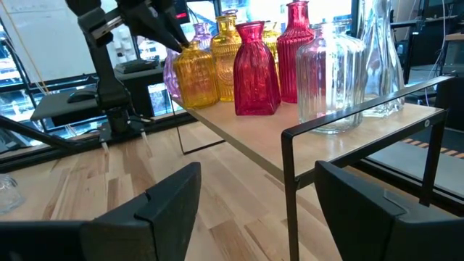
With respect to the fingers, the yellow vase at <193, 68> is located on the left.
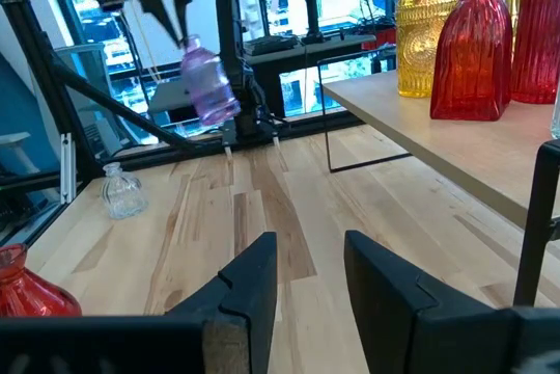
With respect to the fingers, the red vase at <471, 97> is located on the right.
